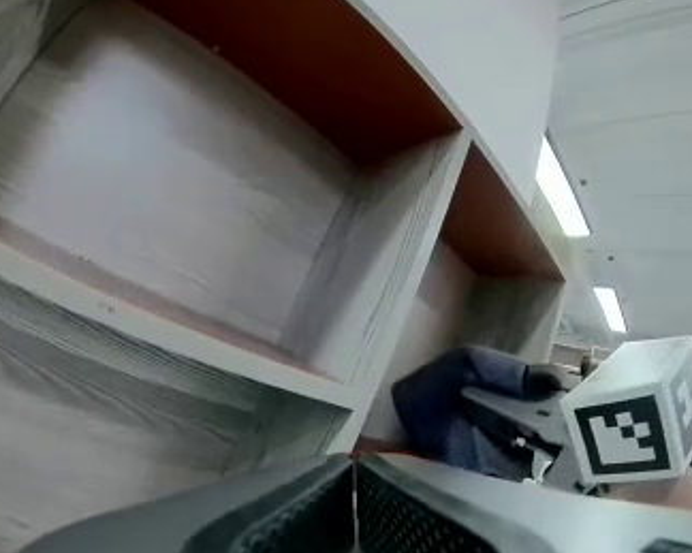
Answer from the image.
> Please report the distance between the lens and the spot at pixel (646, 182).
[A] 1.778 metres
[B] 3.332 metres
[A] 1.778 metres
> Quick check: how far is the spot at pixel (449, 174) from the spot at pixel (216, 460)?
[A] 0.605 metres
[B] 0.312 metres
[B] 0.312 metres
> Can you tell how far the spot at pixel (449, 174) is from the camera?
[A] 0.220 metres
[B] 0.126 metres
[A] 0.220 metres
